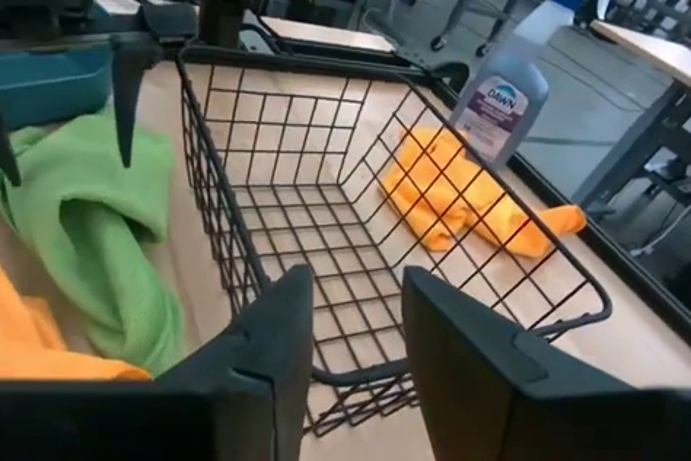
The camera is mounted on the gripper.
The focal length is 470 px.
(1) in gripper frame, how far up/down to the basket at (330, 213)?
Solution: 4.5 inches down.
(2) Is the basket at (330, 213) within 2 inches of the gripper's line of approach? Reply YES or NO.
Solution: NO.
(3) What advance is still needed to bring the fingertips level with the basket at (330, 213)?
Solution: 12.7 inches.
